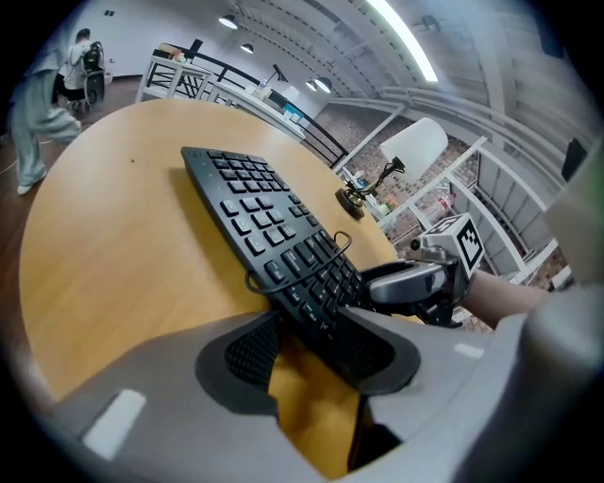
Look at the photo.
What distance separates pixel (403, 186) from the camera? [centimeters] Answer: 181.6 centimeters
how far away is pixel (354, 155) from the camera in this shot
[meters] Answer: 2.716 meters
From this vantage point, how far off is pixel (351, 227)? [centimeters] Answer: 38.0 centimeters
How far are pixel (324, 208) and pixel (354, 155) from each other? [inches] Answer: 122.1 inches
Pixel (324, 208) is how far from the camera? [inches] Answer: 13.2 inches
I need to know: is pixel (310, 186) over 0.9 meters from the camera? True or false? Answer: False
